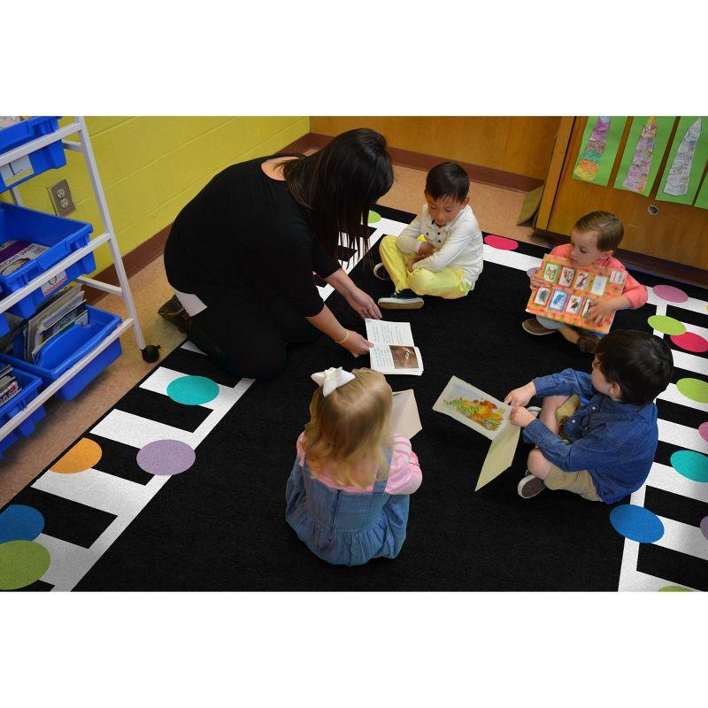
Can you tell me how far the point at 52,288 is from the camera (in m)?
2.14

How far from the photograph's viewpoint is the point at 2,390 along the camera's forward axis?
205cm

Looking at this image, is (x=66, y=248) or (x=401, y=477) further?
(x=66, y=248)

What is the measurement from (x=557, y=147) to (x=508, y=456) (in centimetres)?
176

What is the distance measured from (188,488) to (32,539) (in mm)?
474

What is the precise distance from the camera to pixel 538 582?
191cm

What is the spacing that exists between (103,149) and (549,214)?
215 centimetres

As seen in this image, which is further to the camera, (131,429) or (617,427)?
(131,429)

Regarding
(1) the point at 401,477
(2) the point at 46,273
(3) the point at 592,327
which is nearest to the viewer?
(1) the point at 401,477

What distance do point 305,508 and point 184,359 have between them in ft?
3.20

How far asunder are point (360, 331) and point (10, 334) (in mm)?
1339

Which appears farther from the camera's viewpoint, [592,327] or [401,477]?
[592,327]

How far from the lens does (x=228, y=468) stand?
7.13ft

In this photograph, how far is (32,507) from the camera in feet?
6.66

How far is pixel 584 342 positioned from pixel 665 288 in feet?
2.50

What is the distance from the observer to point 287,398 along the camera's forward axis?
96.2 inches

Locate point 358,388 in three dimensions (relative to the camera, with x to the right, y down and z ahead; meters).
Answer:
(0.01, 0.08, 1.47)

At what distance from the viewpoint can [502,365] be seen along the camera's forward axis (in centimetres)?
266

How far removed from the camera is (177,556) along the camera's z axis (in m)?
1.92

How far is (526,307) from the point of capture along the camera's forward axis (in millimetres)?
2926

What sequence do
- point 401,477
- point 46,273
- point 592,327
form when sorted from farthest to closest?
1. point 592,327
2. point 46,273
3. point 401,477

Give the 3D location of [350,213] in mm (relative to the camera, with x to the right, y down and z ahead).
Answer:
(-13, -440, 2033)

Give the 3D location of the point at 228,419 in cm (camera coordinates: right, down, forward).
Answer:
(-45, 24, 235)
